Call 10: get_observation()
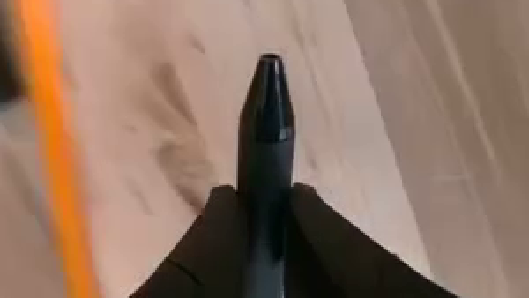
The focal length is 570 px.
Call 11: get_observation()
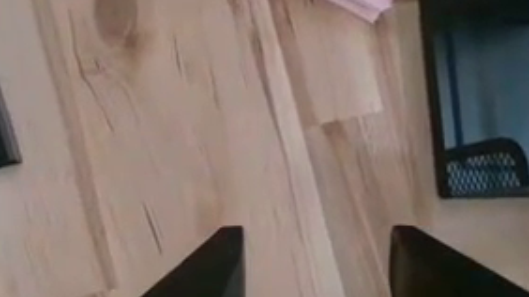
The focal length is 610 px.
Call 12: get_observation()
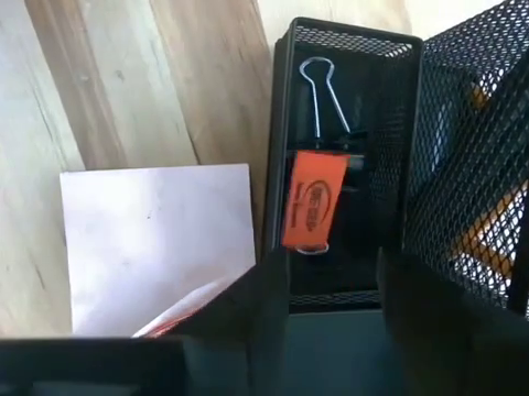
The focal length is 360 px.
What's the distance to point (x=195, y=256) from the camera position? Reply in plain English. Somewhere near 0.158 meters.
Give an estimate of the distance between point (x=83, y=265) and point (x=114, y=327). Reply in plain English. Around 0.030 meters, point to point.
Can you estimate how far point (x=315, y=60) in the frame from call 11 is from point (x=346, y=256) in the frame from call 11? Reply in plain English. About 0.083 meters.
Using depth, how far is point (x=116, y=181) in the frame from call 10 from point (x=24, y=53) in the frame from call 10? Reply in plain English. Looks like 0.040 meters.
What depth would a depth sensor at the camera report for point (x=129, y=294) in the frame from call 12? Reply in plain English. Somewhere near 0.156 meters.
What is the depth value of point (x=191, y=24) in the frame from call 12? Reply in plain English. Around 0.145 meters.
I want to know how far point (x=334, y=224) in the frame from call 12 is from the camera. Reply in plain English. Around 0.161 meters.
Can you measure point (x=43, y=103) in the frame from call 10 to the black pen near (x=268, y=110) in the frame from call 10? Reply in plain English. Somewhere around 0.070 meters.
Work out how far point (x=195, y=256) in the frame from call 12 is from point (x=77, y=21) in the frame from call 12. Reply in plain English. Roughly 0.100 meters.
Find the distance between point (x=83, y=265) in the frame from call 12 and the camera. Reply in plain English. I'd say 0.151 meters.
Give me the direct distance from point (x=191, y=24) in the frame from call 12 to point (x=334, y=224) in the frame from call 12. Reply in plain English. Close to 0.103 meters.
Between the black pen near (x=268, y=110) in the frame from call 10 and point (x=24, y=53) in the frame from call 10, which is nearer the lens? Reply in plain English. It looks like the black pen near (x=268, y=110) in the frame from call 10 is nearer.
